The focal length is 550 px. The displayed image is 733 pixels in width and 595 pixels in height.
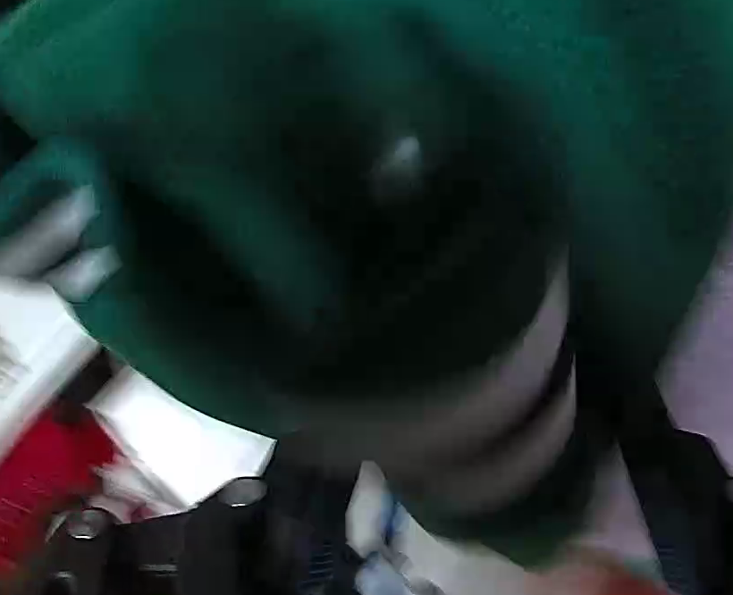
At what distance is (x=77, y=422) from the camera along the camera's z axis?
1694 mm

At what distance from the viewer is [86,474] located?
5.465 feet

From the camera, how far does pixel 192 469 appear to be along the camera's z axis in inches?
69.51

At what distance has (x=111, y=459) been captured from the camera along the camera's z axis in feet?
5.62

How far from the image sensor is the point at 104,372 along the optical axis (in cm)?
176.8
